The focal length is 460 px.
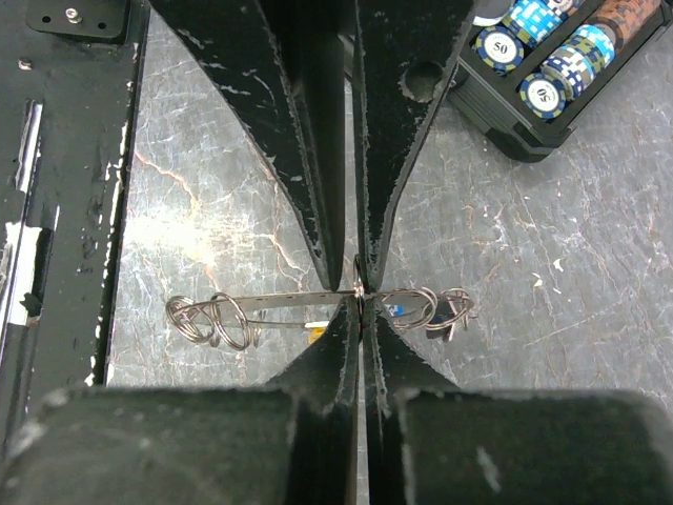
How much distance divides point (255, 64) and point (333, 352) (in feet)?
0.19

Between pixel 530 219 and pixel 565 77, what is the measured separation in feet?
0.38

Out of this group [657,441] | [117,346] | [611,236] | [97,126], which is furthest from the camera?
[611,236]

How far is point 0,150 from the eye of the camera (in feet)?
1.14

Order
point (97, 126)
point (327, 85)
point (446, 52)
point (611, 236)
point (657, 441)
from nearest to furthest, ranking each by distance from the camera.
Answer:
point (657, 441), point (446, 52), point (327, 85), point (97, 126), point (611, 236)

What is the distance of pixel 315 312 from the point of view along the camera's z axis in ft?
1.14

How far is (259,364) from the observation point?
1.099ft

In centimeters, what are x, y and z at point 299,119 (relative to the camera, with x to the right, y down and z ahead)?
(-0.8, -2.8, 9.7)

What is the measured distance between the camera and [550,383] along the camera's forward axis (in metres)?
0.35

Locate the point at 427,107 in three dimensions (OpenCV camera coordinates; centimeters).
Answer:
(1.8, -2.8, 8.9)

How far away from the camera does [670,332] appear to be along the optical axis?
373 millimetres

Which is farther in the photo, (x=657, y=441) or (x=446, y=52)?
(x=446, y=52)

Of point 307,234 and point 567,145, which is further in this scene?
point 567,145

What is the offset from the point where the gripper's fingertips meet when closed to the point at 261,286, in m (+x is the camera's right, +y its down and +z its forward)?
(-0.065, 0.009, 0.198)

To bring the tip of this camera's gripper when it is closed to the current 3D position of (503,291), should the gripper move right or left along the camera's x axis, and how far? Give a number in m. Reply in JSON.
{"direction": "right", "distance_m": 0.129}

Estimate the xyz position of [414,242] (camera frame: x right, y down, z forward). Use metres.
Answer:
(0.064, -0.008, 0.367)

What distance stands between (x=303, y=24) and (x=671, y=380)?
16.84 inches

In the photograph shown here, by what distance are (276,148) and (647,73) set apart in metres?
0.49

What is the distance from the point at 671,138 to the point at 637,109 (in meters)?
0.04

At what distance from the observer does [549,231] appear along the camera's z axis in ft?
1.25

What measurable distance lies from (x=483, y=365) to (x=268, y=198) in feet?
0.70

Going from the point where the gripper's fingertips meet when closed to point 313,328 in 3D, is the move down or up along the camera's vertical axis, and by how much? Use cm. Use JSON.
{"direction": "down", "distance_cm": 4.0}

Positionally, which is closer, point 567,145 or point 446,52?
point 446,52

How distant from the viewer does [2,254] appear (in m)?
0.33

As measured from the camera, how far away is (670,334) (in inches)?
14.66

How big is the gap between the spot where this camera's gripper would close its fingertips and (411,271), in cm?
21.9

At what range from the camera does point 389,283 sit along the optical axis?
14.09 inches
